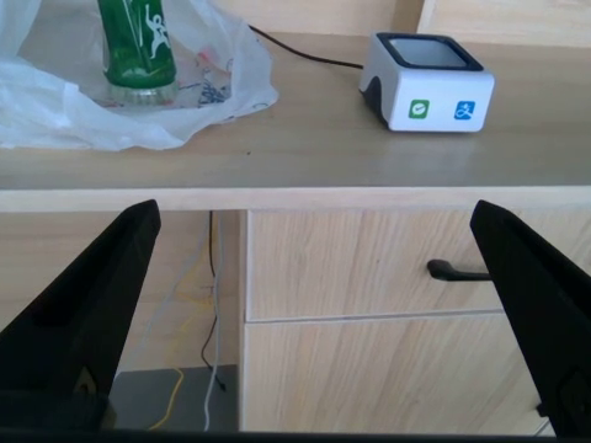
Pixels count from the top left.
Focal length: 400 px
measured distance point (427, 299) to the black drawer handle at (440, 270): 5.1 centimetres.
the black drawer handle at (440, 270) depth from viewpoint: 36.9 centimetres.
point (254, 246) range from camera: 33.4 centimetres.
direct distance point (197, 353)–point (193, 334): 8.5 centimetres.
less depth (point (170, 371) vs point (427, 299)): Point (427, 299).
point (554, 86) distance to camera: 50.5 centimetres.
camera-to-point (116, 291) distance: 9.1 centimetres.
